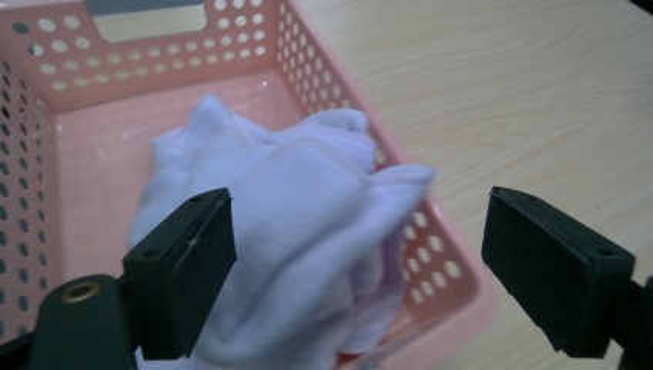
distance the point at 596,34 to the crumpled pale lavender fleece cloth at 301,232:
55.7 cm
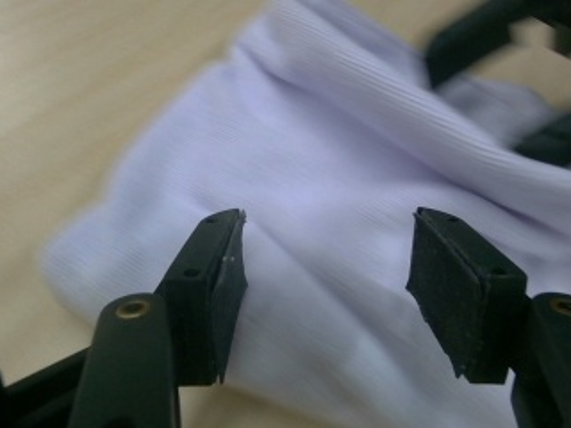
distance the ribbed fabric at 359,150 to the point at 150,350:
14.5 cm
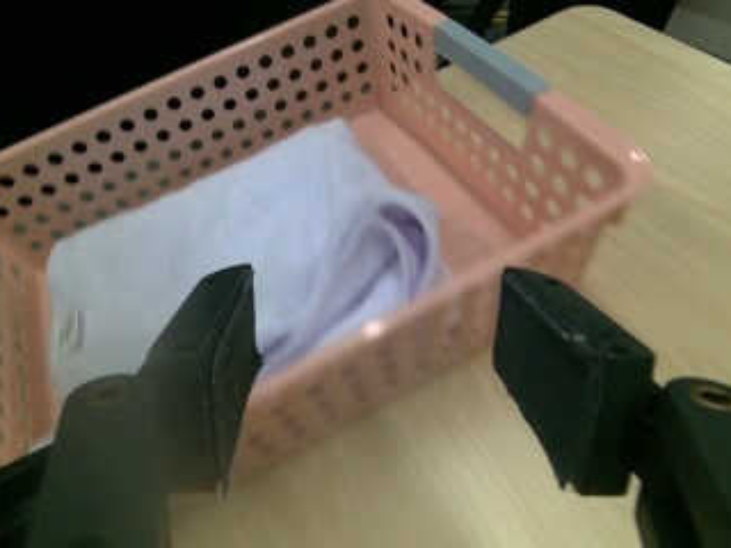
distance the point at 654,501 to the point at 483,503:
14.9 cm
